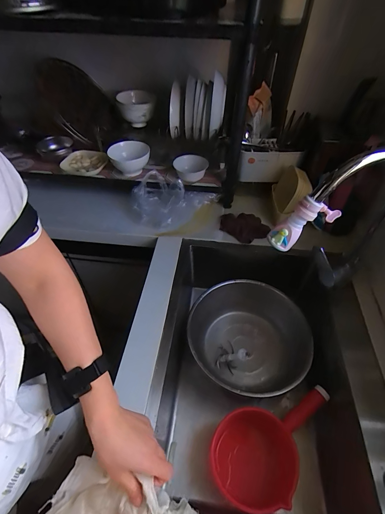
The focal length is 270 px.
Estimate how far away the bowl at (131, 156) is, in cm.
83.6
